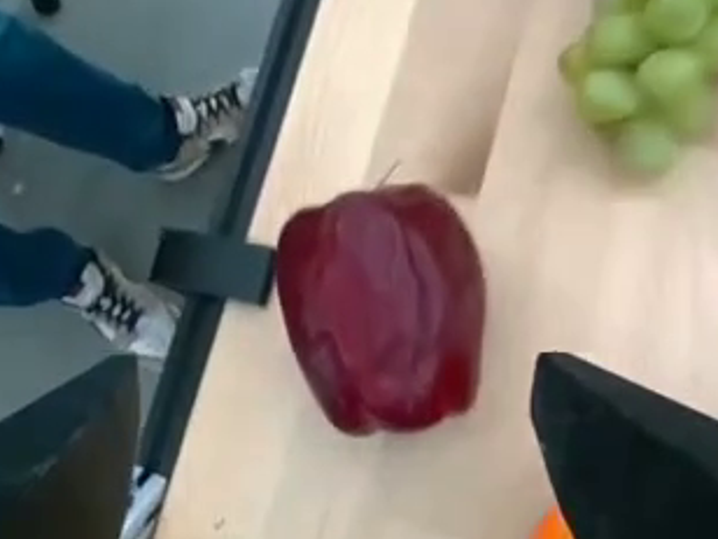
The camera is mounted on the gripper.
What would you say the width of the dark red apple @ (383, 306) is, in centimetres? about 6.5cm
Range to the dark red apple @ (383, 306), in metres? about 0.233m
